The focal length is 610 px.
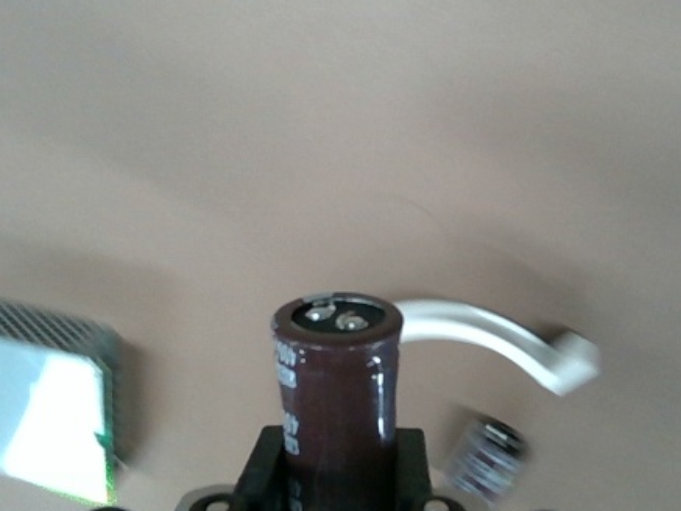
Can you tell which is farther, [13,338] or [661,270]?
[13,338]

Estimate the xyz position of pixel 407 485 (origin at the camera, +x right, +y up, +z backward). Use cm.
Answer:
(1.5, -5.0, -13.0)

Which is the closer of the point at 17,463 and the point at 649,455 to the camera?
the point at 649,455

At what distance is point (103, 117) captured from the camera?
13.20 inches

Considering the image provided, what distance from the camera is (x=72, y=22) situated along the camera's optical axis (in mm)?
321

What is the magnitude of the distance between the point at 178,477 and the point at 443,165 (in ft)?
0.899

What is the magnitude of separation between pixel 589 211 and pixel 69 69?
28.1cm

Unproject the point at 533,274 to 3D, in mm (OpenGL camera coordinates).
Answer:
(100, -10, -307)

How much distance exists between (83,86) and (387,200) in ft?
0.573

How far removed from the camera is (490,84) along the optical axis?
0.925 feet

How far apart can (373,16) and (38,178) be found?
21.4 cm

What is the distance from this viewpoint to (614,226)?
0.948ft

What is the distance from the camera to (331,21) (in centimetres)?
29.0

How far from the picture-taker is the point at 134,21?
313mm

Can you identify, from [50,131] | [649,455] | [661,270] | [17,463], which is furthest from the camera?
[17,463]

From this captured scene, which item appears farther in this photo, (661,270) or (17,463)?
(17,463)

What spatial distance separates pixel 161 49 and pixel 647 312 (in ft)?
0.930

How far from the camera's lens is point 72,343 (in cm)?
36.3

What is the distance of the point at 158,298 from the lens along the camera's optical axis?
14.44 inches

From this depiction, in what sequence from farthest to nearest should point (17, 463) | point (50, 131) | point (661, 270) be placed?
point (17, 463), point (50, 131), point (661, 270)

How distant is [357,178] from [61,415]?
224 millimetres

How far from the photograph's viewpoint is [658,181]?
0.277 metres

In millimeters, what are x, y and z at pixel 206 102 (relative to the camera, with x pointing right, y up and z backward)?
(-69, 80, -318)
